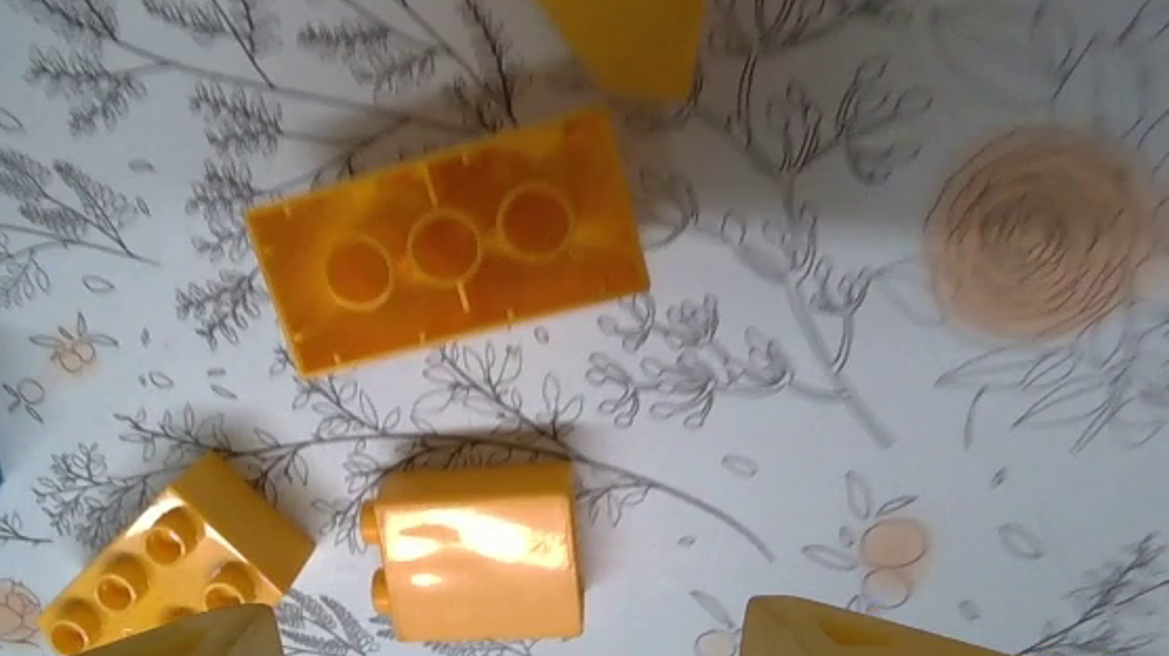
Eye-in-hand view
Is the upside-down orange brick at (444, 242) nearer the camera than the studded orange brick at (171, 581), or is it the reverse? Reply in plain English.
Between the studded orange brick at (171, 581) and the upside-down orange brick at (444, 242), the nearer to the camera turns out to be the upside-down orange brick.

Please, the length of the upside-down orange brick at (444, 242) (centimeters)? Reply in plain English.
Based on the photo, the length of the upside-down orange brick at (444, 242) is estimated at 6.4 cm.

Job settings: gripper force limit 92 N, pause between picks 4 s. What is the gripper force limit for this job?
92 N

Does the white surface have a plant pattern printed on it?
Yes, it does

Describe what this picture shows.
Yellow-orange toy building bricks lie on a white cloth printed with grey branches and peach flowers, with yellow gripper parts at the edges.

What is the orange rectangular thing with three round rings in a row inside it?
An upside-down toy brick

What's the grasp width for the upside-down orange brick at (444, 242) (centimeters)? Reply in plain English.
The estimated width of the upside-down orange brick at (444, 242) is 3.0 cm.

